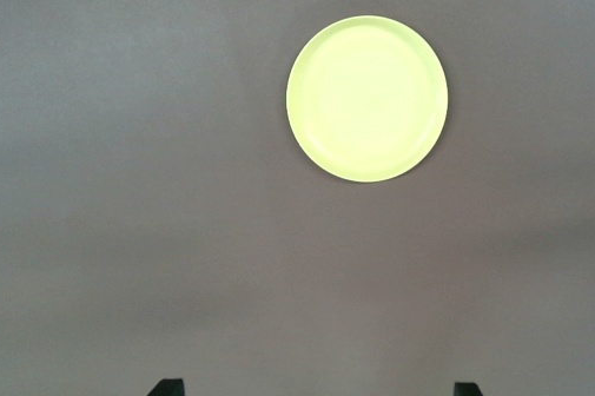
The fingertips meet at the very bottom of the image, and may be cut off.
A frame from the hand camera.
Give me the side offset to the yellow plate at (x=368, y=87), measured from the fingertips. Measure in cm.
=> That's 3.1 cm to the right.
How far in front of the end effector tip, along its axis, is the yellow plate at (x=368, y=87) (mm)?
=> That'd be 389 mm.
